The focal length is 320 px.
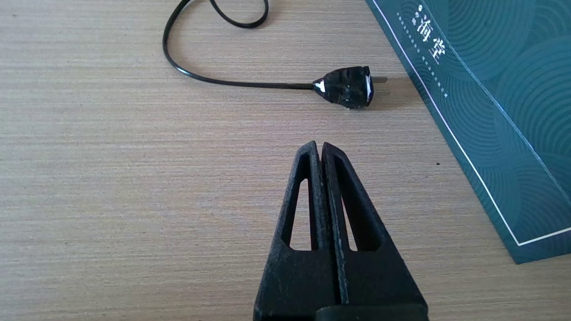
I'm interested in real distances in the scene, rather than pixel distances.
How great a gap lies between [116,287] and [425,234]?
0.639 feet

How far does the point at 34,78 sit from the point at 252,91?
0.165m

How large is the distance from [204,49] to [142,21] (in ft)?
0.197

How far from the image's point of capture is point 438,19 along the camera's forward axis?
8.30 inches

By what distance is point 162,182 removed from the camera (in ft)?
0.706

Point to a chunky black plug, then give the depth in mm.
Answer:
(347,86), 230 mm

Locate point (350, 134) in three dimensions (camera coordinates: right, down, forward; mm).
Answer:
(48, -19, 237)

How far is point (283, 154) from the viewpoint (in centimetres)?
22.6

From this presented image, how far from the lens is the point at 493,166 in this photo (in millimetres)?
204

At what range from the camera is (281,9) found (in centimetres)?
28.2

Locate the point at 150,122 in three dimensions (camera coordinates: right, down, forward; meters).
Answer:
(-0.098, -0.028, 0.233)

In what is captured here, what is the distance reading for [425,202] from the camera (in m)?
0.219

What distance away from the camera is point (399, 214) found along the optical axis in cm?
21.5

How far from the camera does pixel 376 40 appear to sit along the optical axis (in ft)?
0.897
